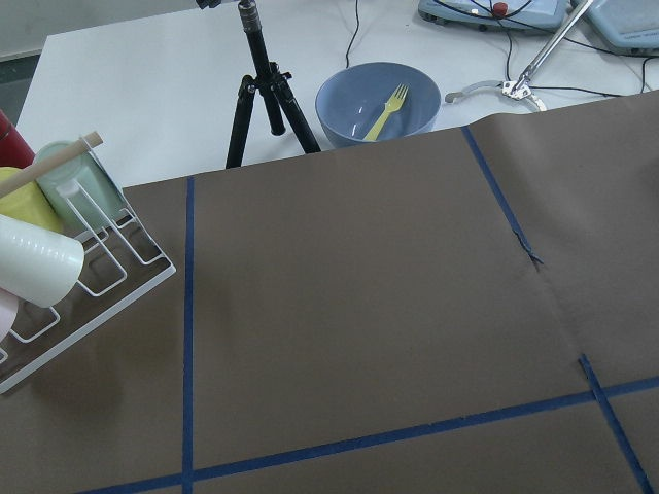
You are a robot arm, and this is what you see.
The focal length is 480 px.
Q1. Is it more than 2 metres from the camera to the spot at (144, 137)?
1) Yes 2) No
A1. 2

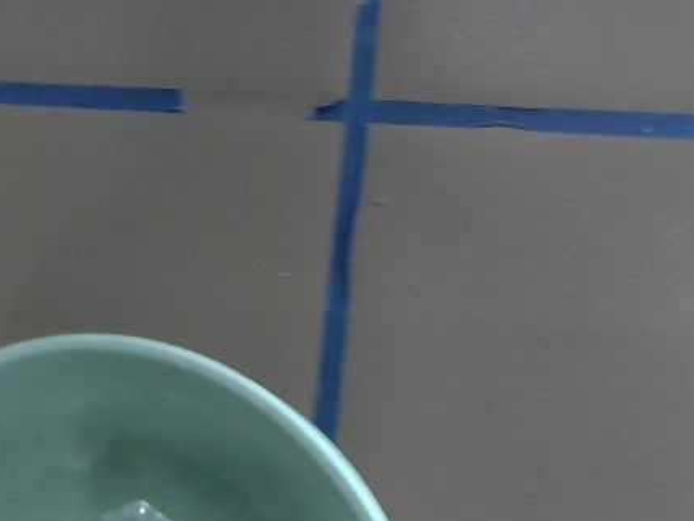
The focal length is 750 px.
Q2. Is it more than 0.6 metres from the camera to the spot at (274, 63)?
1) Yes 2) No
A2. 2

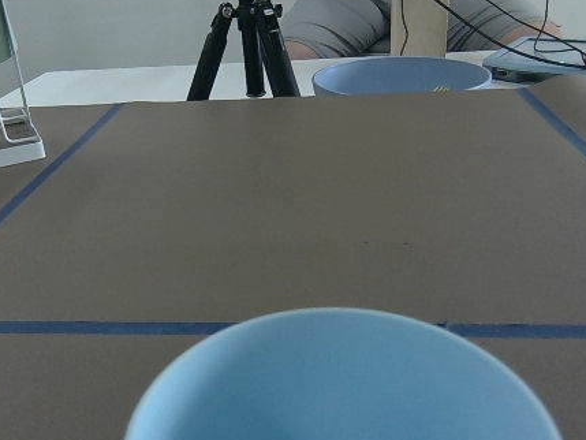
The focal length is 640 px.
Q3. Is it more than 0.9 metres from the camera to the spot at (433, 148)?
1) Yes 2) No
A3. 2

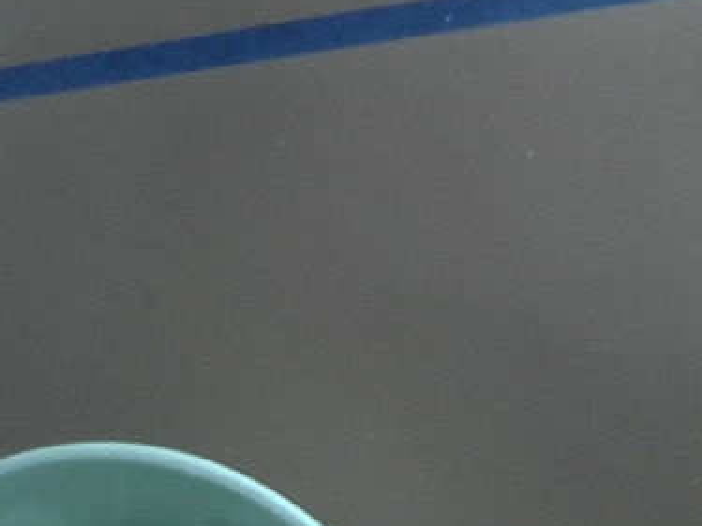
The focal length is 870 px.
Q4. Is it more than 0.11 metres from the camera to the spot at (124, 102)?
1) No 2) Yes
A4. 2

